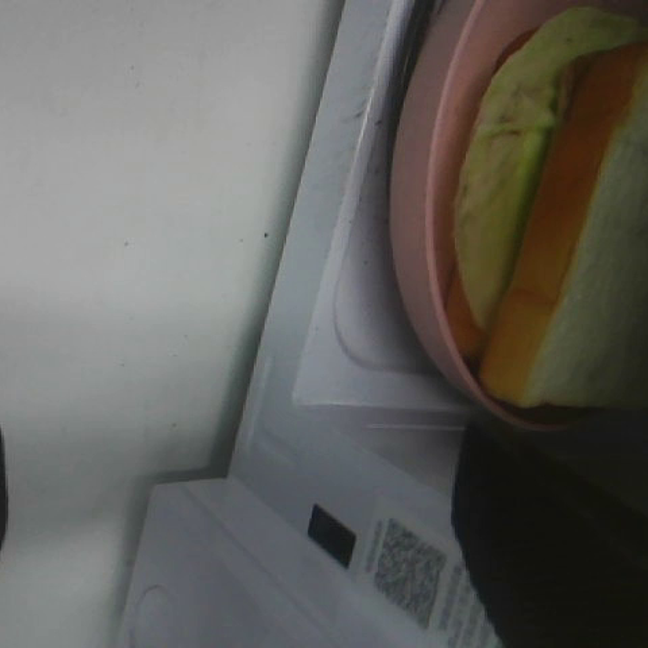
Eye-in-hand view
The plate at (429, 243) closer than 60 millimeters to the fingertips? Nope.
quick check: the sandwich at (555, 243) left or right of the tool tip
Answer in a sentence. The side of the gripper that the sandwich at (555, 243) is on is the right.
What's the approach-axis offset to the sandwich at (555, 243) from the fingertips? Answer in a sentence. Only counting the approach direction, the sandwich at (555, 243) is forward of the fingertip plane by 124 millimeters.
